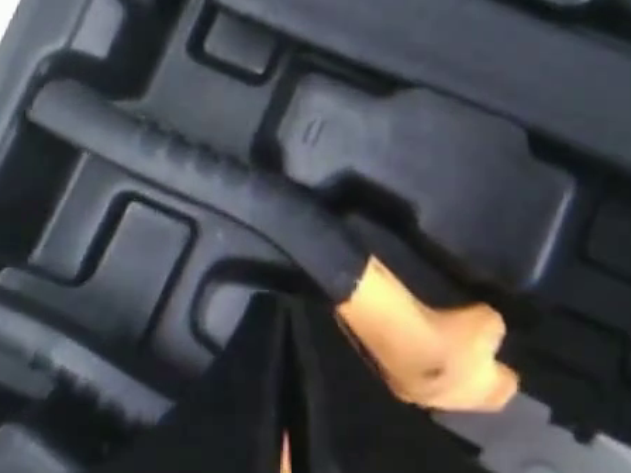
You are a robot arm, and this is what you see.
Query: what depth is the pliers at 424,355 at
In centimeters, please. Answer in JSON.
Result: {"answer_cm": 11.5}
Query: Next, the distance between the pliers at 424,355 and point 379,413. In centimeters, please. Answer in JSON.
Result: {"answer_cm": 3.4}
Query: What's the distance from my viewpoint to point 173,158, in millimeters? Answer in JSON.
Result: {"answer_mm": 121}
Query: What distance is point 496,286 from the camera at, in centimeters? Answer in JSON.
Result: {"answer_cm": 12.2}
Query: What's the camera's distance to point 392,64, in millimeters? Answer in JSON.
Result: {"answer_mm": 123}
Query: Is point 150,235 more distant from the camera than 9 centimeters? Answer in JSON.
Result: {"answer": true}
